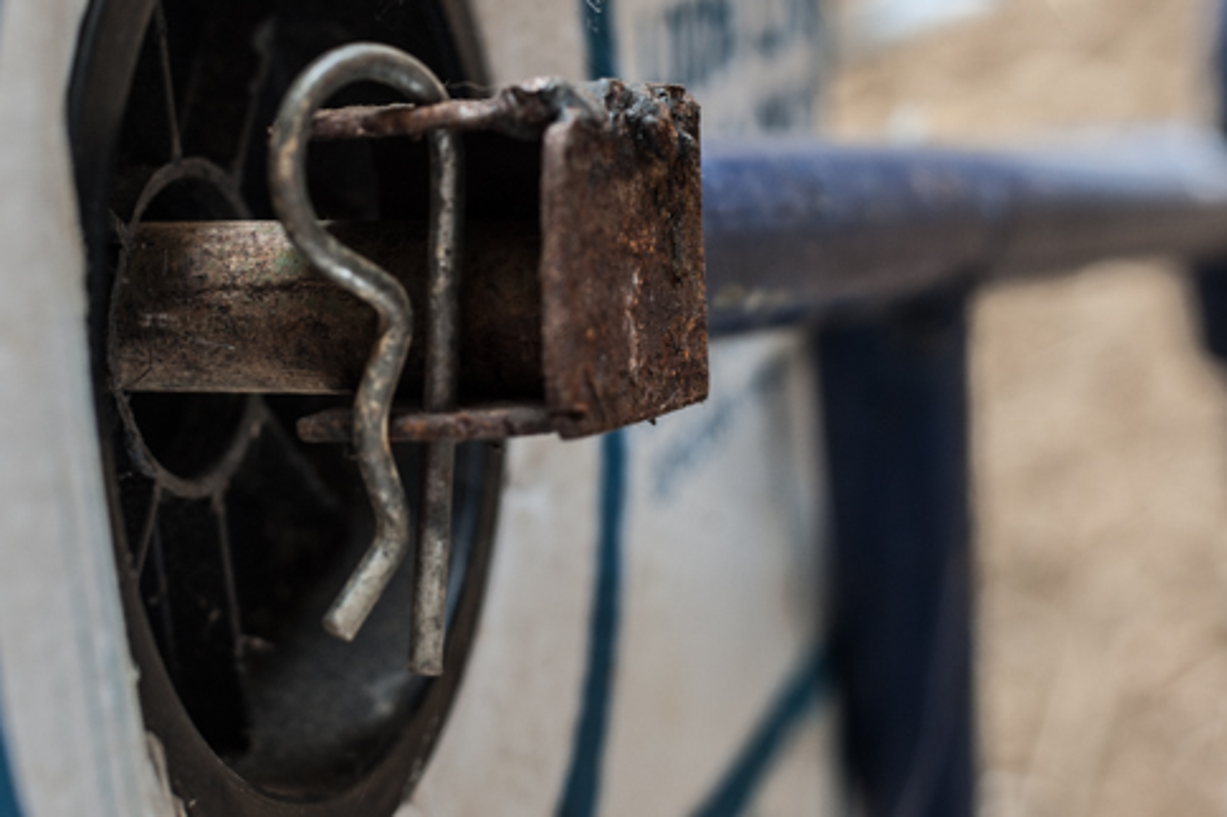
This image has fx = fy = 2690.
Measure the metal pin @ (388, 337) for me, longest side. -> 7.3 cm
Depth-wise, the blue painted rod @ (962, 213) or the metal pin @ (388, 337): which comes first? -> The metal pin
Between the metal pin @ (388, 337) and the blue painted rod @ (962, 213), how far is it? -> 25.5 cm
